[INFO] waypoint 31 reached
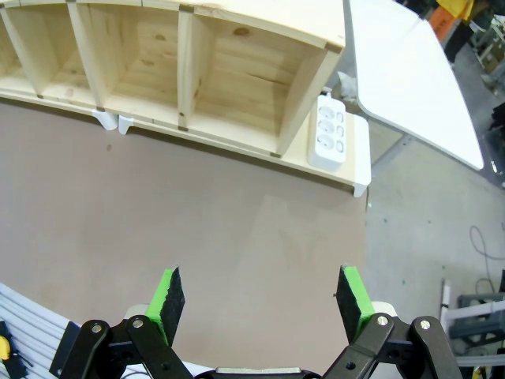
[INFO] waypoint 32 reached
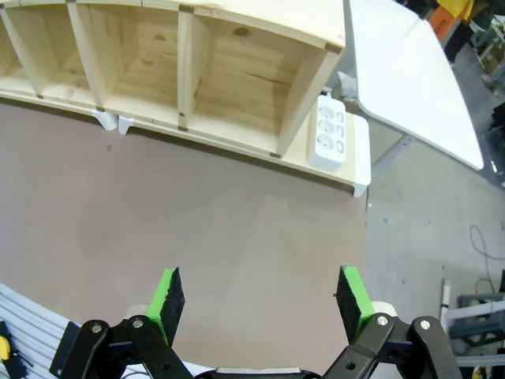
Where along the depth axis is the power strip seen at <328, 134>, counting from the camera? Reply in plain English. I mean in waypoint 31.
The z-distance from the camera to the power strip seen at <328, 134> is 0.57 m.
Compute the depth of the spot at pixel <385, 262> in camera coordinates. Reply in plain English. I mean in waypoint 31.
From the look of it, the spot at pixel <385, 262> is 1.58 m from the camera.
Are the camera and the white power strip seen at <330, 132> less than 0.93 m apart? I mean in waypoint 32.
Yes.
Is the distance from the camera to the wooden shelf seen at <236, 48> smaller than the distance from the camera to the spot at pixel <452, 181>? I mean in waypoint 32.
Yes.
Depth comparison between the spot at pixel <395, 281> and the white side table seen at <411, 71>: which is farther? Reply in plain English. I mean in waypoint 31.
Of the spot at pixel <395, 281> and the white side table seen at <411, 71>, the camera is farther from the spot at pixel <395, 281>.
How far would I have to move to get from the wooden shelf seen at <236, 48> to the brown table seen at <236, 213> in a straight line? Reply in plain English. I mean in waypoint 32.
A straight line from the wooden shelf seen at <236, 48> to the brown table seen at <236, 213> would be 0.34 m long.
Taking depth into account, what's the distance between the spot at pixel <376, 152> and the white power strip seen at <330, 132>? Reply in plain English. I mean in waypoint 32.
The segment joining the spot at pixel <376, 152> and the white power strip seen at <330, 132> has a length of 1.51 m.
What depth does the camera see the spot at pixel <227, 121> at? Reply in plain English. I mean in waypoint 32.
The range from the camera to the spot at pixel <227, 121> is 0.56 m.
